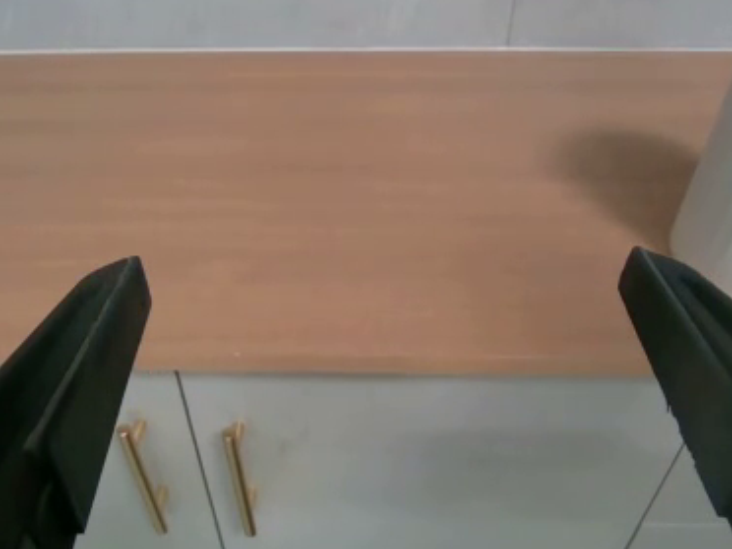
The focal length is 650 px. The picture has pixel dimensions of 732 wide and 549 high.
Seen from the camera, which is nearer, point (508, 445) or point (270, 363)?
point (270, 363)

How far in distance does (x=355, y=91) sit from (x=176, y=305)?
1.414 feet

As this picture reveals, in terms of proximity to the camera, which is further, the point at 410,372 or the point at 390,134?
the point at 390,134

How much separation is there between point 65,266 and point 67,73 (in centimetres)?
45.0

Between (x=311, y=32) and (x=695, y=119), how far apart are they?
0.50m

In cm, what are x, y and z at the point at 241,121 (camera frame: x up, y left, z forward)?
(17.3, 14.3, 72.9)

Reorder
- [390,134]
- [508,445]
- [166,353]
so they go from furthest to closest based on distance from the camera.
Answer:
[390,134] → [508,445] → [166,353]

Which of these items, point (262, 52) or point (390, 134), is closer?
point (390, 134)

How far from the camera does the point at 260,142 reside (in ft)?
2.26

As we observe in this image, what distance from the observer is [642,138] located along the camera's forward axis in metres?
0.71

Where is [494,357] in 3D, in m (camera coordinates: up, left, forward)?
(-0.056, -0.086, 0.439)

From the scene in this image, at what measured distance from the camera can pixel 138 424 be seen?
49.1cm

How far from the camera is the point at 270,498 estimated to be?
0.58 m

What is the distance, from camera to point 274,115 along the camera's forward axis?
2.442 feet

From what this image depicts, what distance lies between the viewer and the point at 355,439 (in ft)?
1.68

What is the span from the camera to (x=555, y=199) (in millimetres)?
603

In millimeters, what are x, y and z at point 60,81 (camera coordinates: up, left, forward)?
(249, 397, 823)

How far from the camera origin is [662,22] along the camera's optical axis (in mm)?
900

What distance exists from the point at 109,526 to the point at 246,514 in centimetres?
16.7

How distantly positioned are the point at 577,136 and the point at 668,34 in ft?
1.07

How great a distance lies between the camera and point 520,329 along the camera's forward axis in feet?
1.51

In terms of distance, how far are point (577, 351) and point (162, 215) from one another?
0.37m

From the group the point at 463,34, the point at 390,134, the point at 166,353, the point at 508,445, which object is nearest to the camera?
the point at 166,353
